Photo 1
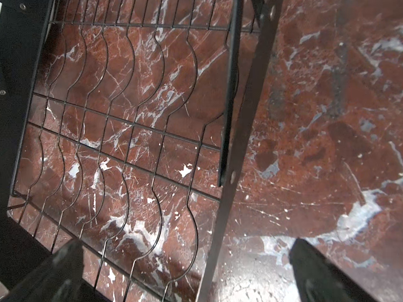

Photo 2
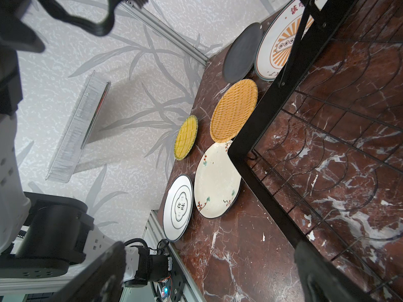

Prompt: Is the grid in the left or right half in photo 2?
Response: right

